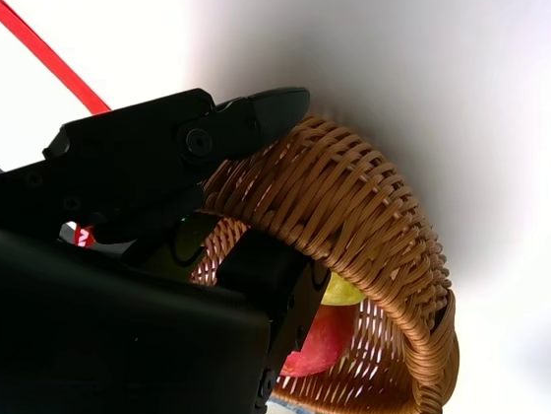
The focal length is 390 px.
Query: Estimate depth: the spot at pixel column 320, row 7.
Result: Approximately 16.1 centimeters.
Query: Straight-line distance, the spot at pixel column 494, row 165 to the spot at pixel column 502, row 17?
Result: approx 7.3 centimeters
Query: What's the additional depth of the spot at pixel column 322, row 402 compared with the spot at pixel column 502, row 17?
Result: The spot at pixel column 322, row 402 sits 13.0 centimeters further back.
